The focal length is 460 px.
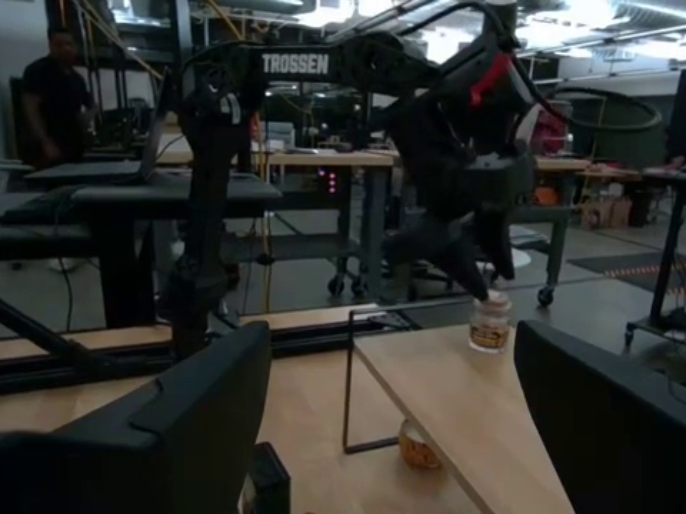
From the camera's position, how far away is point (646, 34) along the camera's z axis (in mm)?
5032

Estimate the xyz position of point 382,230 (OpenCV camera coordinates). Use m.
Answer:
(0.239, -0.160, 2.833)

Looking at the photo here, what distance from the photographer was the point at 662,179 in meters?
2.433

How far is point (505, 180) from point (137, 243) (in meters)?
0.937

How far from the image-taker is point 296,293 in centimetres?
325.0

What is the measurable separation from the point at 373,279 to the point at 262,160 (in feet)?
3.345

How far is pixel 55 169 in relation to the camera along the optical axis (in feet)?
4.060

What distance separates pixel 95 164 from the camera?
1312mm

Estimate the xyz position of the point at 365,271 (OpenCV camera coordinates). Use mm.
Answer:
(140, 95, 2944)

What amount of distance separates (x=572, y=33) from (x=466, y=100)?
19.284ft

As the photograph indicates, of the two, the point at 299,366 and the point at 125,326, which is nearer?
the point at 299,366

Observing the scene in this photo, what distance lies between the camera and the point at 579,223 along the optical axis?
5.451 meters

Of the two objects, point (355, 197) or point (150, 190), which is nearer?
point (150, 190)

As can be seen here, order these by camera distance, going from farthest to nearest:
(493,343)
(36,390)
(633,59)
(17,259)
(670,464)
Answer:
(633,59)
(17,259)
(36,390)
(493,343)
(670,464)

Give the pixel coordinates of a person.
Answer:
(57, 89)

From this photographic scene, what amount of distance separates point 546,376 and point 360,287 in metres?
3.003

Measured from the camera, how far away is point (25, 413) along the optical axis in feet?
1.963

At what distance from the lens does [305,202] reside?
3037mm
